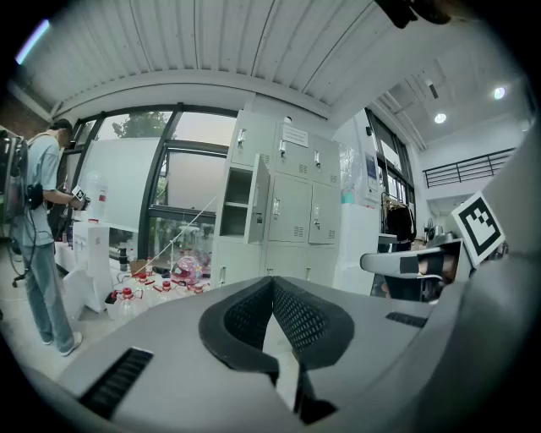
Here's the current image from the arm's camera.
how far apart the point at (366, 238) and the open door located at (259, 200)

about 107.2 cm

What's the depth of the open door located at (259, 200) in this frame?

about 66.0 cm

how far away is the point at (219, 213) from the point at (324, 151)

about 98.6 cm

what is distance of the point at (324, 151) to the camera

about 100.5 cm

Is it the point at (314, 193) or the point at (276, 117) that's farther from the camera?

the point at (276, 117)

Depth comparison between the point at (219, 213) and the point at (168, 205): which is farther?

the point at (168, 205)

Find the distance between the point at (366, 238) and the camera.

about 103.8 cm

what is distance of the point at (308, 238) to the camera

about 90.7 cm

